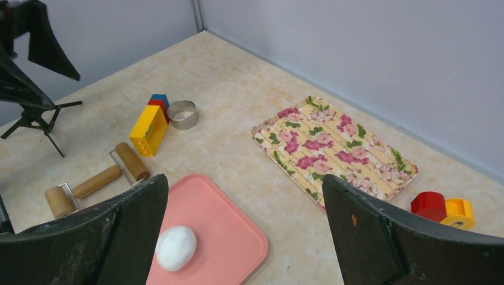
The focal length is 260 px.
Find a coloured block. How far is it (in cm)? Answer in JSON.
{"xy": [151, 126], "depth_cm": 53.9}
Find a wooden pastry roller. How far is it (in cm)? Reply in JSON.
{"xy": [62, 199], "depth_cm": 46.9}
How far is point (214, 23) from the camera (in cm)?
90.9
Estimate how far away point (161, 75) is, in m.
0.753
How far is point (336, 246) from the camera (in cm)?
12.6
